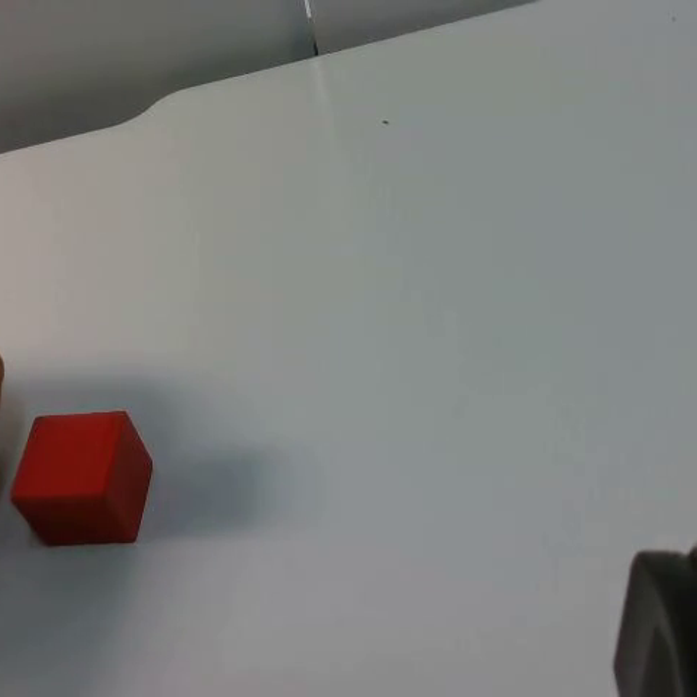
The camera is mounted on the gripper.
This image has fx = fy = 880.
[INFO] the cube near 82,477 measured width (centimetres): 6.9
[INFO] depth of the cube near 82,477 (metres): 0.433
